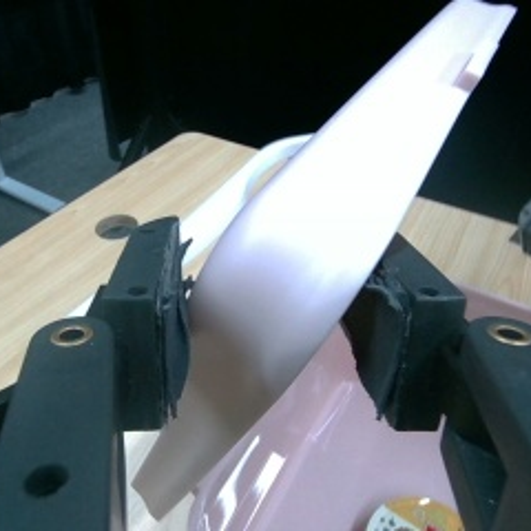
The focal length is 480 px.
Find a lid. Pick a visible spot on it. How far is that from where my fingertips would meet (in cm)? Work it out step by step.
Where the fingertips would meet: pixel (268, 274), depth ~ 11.2 cm
Lid: pixel (332, 189), depth ~ 8.8 cm
Forward = object depth - fingertip depth = 8.8 - 11.2 = -2.4 cm
Right of the fingertips ~ 1.0 cm
Down from the fingertips ~ -1.6 cm
Distance = sqrt(forward**2 + right**2 + down**2) = sqrt((-2.4)**2 + 1.0**2 + (-1.6)**2) = 3.1 cm
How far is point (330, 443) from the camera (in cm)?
34.9
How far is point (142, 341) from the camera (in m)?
0.079
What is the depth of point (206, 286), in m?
0.092
